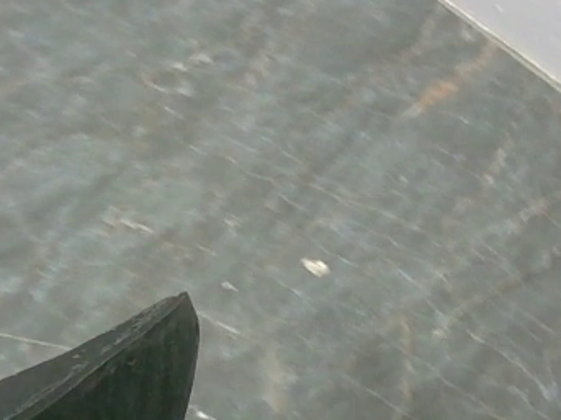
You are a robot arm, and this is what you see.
<question>Which is closer: the surface at [66, 142], the surface at [25, 304]?</question>
<answer>surface at [25, 304]</answer>
<question>Can you measure the surface at [25, 304] to the surface at [434, 77], in cm? Digits only.</question>
<answer>20.7</answer>
<question>For this image, is the camera closer to the surface at [381, 267] or not, when compared with the surface at [162, 107]? (Y/N)</question>
<answer>Y.</answer>
<question>From this vantage point, how far off is the surface at [197, 133], in cm? Digits only.</question>
<answer>34.2</answer>
<question>Where along the depth axis is the surface at [355, 120], counting from the camera, in cm? Digits only.</question>
<answer>33.2</answer>
<question>How far off is the surface at [434, 77] from whoever took this picture, in cm? Digits only.</question>
<answer>34.3</answer>
